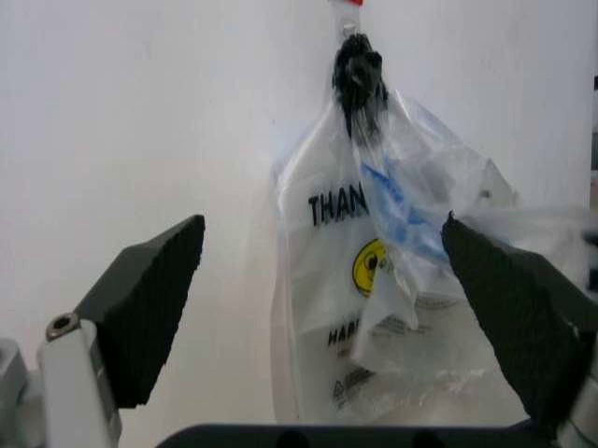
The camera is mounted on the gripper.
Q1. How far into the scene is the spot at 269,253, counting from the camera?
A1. It's about 457 mm away.

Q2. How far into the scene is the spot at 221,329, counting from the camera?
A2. It's about 450 mm away.

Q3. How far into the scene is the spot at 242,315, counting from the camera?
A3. It's about 456 mm away.

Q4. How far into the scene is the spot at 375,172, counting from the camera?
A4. It's about 444 mm away.

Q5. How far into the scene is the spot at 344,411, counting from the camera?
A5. It's about 433 mm away.

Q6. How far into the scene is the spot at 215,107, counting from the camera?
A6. It's about 419 mm away.

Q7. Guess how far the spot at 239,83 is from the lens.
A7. The spot at 239,83 sits about 424 mm away.

